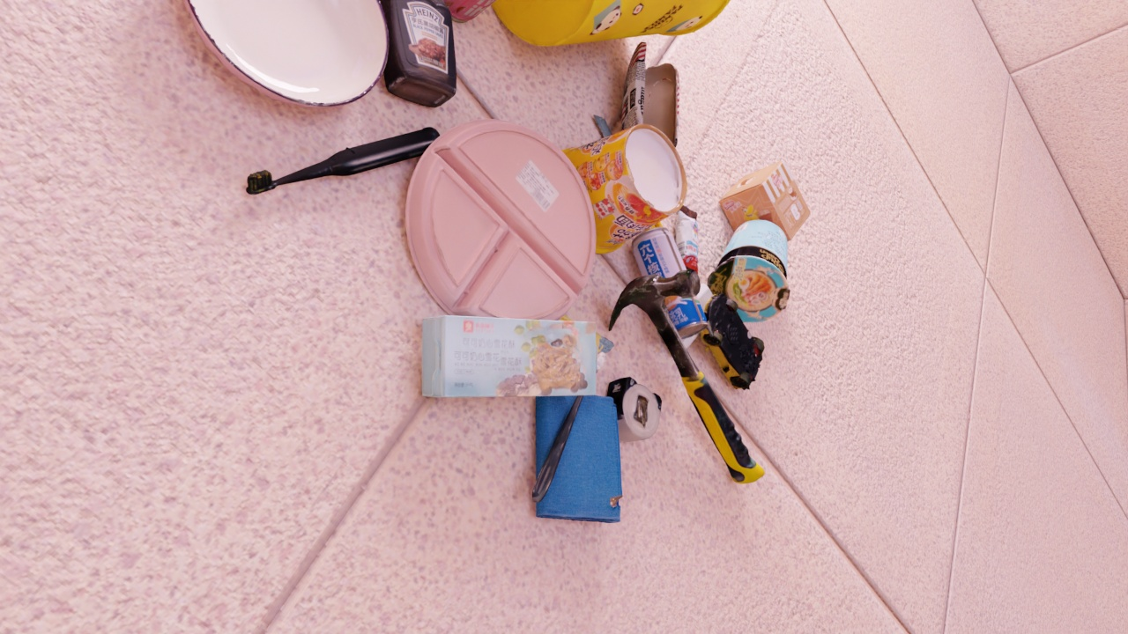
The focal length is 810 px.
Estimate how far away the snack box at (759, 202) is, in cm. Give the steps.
Endpoints: (730, 226), (799, 189)
Actual size ≈ 11.7 cm
Apparent size = √((799 − 730)² + (226 − 189)²) = 78 px
Depth = focal length × actual size ÷ apparent size = 810 × 11.7 ÷ 78 = 121.5 cm
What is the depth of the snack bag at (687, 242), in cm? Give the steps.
Endpoints: (685, 205), (688, 269)
Actual size ≈ 8.5 cm
Apparent size = √((688 − 685)² + (269 − 205)²) = 64 px
Depth = focal length × actual size ÷ apparent size = 810 × 8.5 ÷ 64 = 107.6 cm
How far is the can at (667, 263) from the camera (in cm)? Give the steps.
Endpoints: (646, 231), (691, 342)
Actual size ≈ 14.6 cm
Apparent size = √((691 − 646)² + (342 − 231)²) = 120 px
Depth = focal length × actual size ÷ apparent size = 810 × 14.6 ÷ 120 = 98.5 cm
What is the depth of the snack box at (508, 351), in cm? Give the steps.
Endpoints: (422, 356), (597, 356)
Actual size ≈ 16.9 cm
Apparent size = 597 − 422 = 175 px
Depth = focal length × actual size ÷ apparent size = 810 × 16.9 ÷ 175 = 78.2 cm
